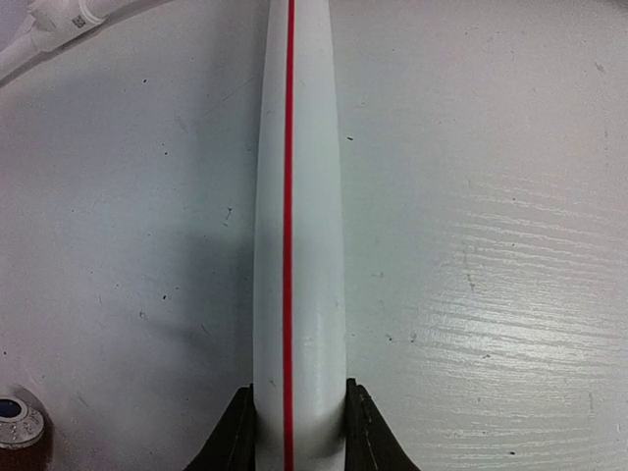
Question: From this vantage point, how far off is the spot at (85, 209)?
Answer: approximately 13.6 centimetres

Question: From this vantage point, how far off is the spot at (581, 169)?
Answer: approximately 9.6 centimetres

Question: From this vantage point, how far off is the spot at (222, 187)?
Answer: approximately 12.2 centimetres

Question: From this vantage point, how far off is the spot at (259, 122)?
Answer: approximately 12.7 centimetres

Question: From this vantage point, how far off is the spot at (526, 287)?
Answer: approximately 9.1 centimetres

